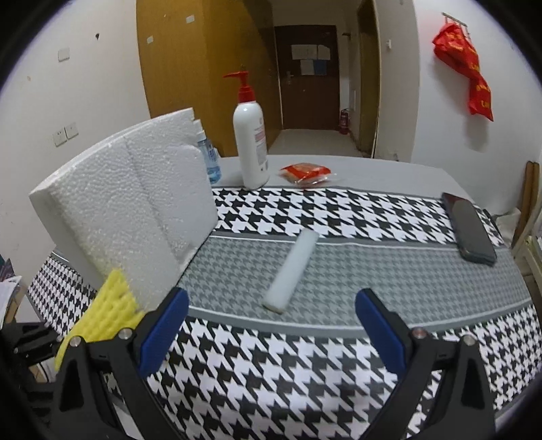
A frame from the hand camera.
In this image, the depth of the spot at (168, 126) is roughly 16.3 centimeters.
The camera's distance to the spot at (194, 366) comes out to 13.9 centimeters.
Measured from the camera, the spot at (124, 125) is 103.1 centimeters away.
Between the spot at (414, 172) and the spot at (263, 83), the one more in the foreground is the spot at (414, 172).
Looking at the spot at (284, 328) and the spot at (169, 257), the camera sits closer to the spot at (284, 328).
